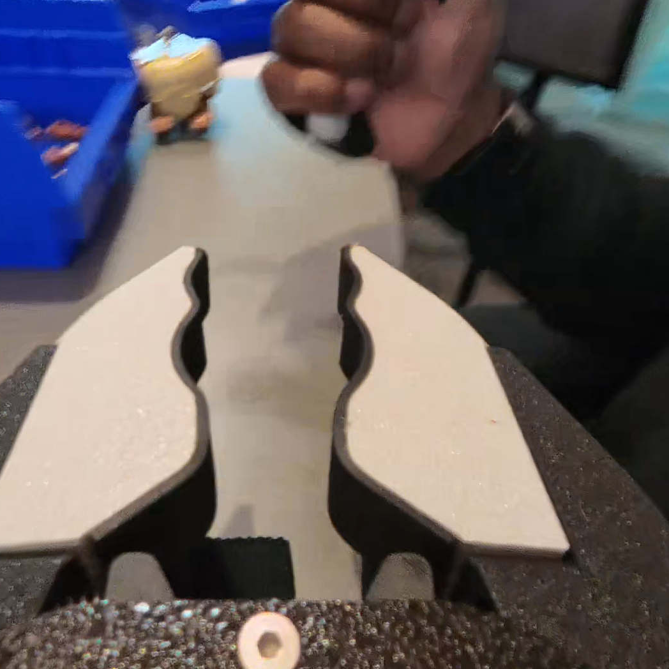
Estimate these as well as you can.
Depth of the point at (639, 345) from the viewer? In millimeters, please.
Close to 336 millimeters.

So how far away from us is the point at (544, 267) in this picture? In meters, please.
About 0.300 meters.

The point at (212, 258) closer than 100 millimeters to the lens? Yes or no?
No.

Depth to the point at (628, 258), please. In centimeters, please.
It's 29.9 centimeters away.

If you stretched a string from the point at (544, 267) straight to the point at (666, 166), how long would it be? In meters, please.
I'd say 2.484 meters.

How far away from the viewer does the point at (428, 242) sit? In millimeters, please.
About 1686 millimeters.

